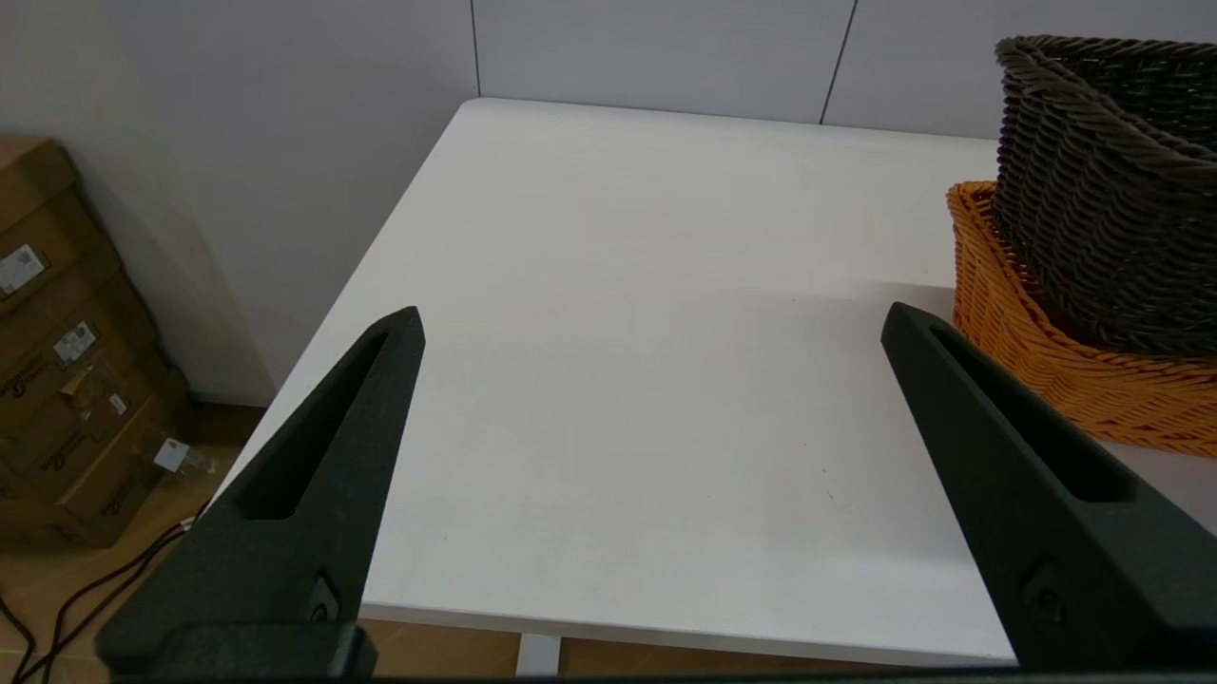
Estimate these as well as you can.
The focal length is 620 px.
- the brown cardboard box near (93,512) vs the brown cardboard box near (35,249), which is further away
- the brown cardboard box near (93,512)
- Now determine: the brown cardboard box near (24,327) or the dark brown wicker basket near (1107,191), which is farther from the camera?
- the brown cardboard box
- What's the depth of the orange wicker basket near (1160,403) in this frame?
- around 32.2 centimeters
